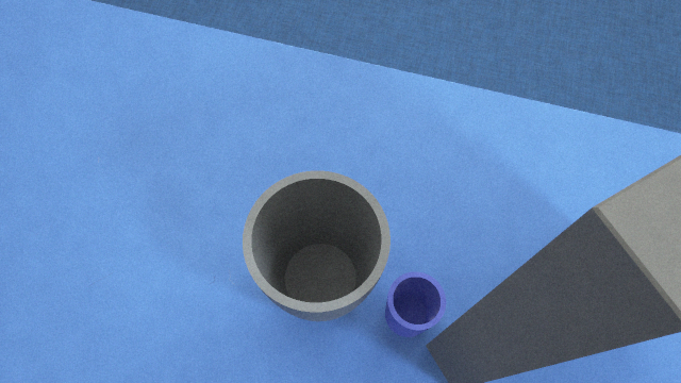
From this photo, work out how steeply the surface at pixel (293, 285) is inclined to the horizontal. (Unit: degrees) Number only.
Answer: 1
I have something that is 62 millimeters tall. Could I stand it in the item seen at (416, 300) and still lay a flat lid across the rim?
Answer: no
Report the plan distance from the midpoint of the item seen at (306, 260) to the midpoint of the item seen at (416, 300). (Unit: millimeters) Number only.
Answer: 59
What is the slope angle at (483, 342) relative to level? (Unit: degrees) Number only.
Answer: 90
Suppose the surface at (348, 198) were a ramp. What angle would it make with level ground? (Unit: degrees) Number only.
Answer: 87
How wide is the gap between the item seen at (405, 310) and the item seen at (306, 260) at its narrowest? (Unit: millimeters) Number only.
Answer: 9
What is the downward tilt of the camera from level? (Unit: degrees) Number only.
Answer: 68
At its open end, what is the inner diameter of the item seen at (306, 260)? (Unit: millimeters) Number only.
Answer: 65
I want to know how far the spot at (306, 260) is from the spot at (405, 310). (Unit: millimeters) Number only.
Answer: 70
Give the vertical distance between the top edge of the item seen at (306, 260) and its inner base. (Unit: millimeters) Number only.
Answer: 84
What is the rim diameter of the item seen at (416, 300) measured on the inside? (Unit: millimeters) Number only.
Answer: 27
